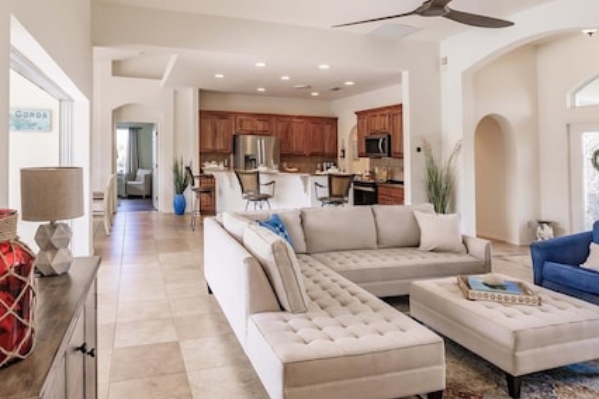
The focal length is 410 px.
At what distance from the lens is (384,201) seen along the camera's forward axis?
25.5 feet

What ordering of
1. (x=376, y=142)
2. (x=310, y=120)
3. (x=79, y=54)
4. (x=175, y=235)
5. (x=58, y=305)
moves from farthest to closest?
(x=310, y=120)
(x=376, y=142)
(x=175, y=235)
(x=79, y=54)
(x=58, y=305)

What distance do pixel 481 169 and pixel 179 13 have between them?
224 inches

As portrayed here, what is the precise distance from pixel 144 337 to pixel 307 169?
7.56 meters

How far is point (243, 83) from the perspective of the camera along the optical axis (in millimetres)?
7878

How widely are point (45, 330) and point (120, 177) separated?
13.2 metres

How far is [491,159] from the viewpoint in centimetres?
745

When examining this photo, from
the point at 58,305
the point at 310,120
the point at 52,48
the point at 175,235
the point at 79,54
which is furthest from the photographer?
the point at 310,120

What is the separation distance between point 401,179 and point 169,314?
5.97m

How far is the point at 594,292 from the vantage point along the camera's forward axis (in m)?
3.44

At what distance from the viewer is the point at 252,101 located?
9.47 metres

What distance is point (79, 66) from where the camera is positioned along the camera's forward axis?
3.57 metres

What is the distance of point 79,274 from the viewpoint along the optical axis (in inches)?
57.9

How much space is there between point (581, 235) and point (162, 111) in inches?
305

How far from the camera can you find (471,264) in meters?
4.00

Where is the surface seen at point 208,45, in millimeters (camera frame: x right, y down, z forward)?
(-1121, -1892, 4859)

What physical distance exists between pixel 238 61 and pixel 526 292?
4615mm

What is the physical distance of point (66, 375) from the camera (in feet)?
3.49

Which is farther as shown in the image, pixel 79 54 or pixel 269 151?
pixel 269 151

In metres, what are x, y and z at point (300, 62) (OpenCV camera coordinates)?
(-0.01, -1.96, 5.79)

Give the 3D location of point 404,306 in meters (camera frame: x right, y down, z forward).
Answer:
(0.90, 0.94, 3.82)

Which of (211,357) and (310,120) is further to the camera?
(310,120)
